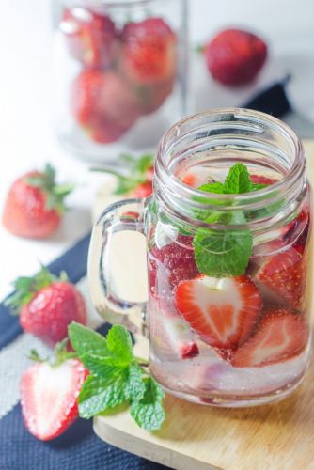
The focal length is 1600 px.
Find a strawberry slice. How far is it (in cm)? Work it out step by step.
Position in the image: (220, 308)
Edges: (175, 293), (257, 321)
Apparent span = sqrt((257 - 175)**2 + (321 - 293)**2) = 87 px
Physical span ~ 3.8 cm
Distance = focal length * physical span / apparent span = 1600 * 3.8 / 87 = 69.9 cm
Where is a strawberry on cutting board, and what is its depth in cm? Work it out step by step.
Position in the image: (51, 395)
Edges: (39, 438), (64, 352)
Apparent span = sqrt((64 - 39)**2 + (438 - 352)**2) = 90 px
Physical span ~ 4.6 cm
Distance = focal length * physical span / apparent span = 1600 * 4.6 / 90 = 81.8 cm
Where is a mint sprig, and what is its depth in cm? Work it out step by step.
Position in the image: (227, 240)
Edges: (217, 276), (238, 163)
Apparent span = sqrt((238 - 217)**2 + (276 - 163)**2) = 115 px
Physical span ~ 5.1 cm
Distance = focal length * physical span / apparent span = 1600 * 5.1 / 115 = 71.0 cm
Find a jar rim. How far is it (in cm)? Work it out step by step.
Position in the image: (240, 116)
Edges: (157, 159), (302, 151)
Apparent span = sqrt((302 - 157)**2 + (159 - 151)**2) = 145 px
Physical span ~ 6.5 cm
Distance = focal length * physical span / apparent span = 1600 * 6.5 / 145 = 71.7 cm
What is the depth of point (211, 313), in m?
0.714
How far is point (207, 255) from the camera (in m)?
0.699
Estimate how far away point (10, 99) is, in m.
1.041
